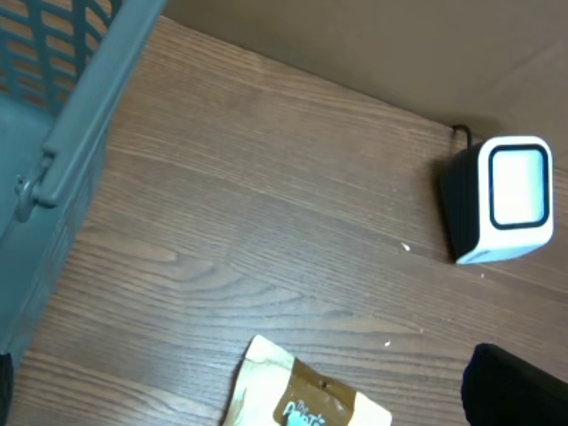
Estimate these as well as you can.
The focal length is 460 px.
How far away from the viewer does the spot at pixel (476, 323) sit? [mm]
Approximately 526 millimeters.
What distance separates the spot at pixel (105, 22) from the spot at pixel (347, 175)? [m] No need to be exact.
Close to 0.32 meters.
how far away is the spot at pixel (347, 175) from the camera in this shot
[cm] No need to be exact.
Around 53 centimeters.
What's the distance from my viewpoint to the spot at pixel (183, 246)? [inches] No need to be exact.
It's roughly 18 inches from the lens.
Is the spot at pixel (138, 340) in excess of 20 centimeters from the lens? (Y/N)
Y
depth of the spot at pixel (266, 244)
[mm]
Depth: 476 millimeters.
